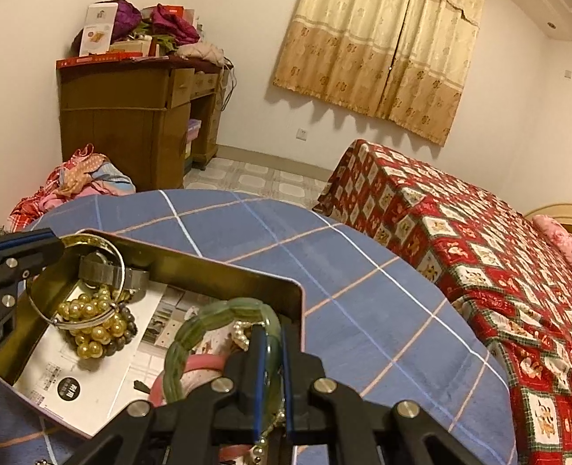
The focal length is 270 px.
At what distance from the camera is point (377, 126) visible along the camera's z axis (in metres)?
2.054

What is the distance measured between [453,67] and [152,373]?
256.3 centimetres

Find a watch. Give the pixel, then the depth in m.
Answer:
(102,270), 0.181 m

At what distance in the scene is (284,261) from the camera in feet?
0.959

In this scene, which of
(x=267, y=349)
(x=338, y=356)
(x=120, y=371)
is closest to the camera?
(x=267, y=349)

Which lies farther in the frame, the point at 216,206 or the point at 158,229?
the point at 216,206

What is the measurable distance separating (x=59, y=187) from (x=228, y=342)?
1.050 m

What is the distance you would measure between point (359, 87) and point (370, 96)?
118 mm

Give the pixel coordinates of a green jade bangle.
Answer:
(217,317)

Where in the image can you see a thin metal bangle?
(58, 317)

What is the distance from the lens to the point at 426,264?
1.750 ft

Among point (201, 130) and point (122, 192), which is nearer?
point (122, 192)

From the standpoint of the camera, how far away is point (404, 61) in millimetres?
1657

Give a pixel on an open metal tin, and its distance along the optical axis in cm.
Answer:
(208, 267), 20.5 cm

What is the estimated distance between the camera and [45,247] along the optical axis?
113mm

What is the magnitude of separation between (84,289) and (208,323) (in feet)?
0.500

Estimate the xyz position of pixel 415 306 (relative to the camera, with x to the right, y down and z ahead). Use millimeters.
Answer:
(150, 81, 279)

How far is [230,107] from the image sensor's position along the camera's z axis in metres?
1.998

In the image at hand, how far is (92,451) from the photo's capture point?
36mm

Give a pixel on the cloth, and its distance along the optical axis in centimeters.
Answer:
(367, 308), 26.5 centimeters

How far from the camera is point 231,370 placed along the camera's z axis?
0.081 metres

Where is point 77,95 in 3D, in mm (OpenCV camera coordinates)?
(-901, -651, 818)
